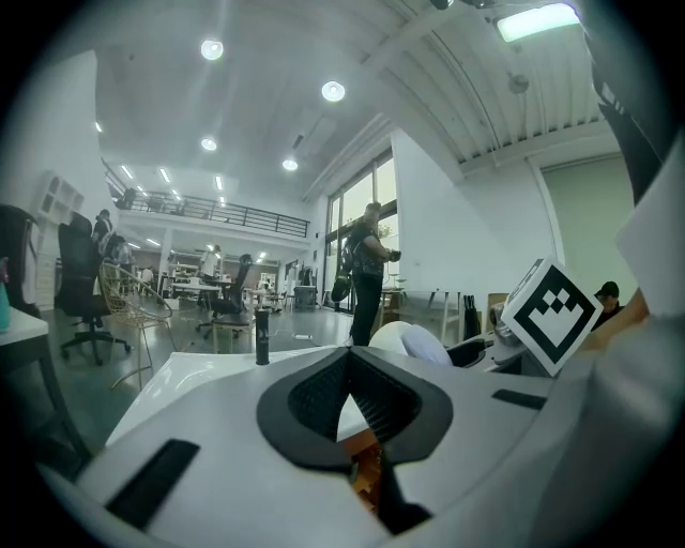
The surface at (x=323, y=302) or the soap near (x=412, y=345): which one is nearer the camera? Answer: the soap near (x=412, y=345)
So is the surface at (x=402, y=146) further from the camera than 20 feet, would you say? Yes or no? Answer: no
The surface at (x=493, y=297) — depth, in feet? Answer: 5.1 feet
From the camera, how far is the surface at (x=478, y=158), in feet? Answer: 5.3 feet
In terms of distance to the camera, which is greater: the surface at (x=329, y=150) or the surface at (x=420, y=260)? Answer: the surface at (x=329, y=150)
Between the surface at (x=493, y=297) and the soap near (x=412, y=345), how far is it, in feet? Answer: 7.4 feet
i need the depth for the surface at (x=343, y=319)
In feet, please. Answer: 12.2 feet
